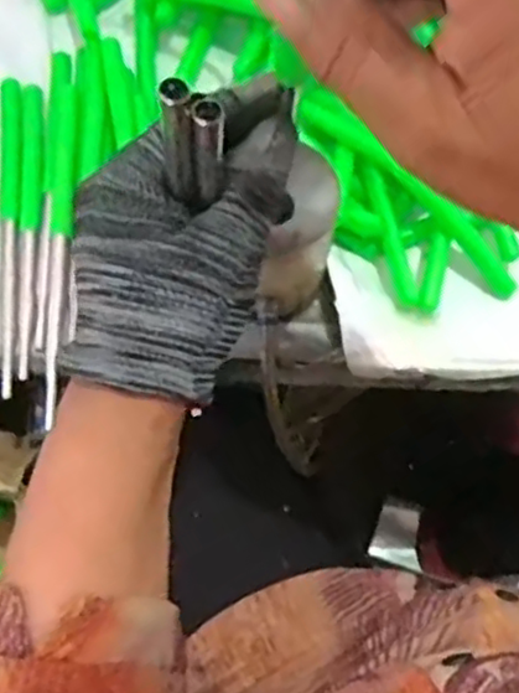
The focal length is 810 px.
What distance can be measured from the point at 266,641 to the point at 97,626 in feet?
0.65

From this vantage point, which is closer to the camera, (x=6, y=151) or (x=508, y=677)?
(x=508, y=677)

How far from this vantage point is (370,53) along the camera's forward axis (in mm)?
211

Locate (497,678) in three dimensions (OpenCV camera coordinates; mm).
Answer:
(85, 119, 284)

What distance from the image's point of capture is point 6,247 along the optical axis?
514 mm

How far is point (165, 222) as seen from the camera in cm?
29.2

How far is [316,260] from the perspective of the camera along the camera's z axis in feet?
1.53

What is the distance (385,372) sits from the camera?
46.9 centimetres

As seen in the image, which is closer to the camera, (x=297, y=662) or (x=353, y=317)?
(x=297, y=662)

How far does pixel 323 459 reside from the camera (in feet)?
3.29

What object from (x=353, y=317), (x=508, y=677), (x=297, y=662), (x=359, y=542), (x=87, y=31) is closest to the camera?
(x=508, y=677)

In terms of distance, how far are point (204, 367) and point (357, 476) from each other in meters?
0.73

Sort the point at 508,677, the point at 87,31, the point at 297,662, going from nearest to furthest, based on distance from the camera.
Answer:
the point at 508,677
the point at 297,662
the point at 87,31

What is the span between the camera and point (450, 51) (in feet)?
0.67

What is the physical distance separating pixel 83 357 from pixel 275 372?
19.7cm

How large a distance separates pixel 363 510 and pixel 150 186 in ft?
2.52

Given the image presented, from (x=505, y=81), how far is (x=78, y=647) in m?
0.23

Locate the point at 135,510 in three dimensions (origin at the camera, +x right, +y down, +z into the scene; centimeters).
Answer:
(-4.6, 6.1, 30.4)

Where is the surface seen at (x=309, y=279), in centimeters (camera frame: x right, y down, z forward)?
(2.9, -3.9, 47.8)

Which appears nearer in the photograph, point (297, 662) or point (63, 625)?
point (63, 625)

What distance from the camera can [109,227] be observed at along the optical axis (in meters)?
0.29

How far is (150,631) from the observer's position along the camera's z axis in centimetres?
31.1

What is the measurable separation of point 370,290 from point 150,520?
9.49 inches
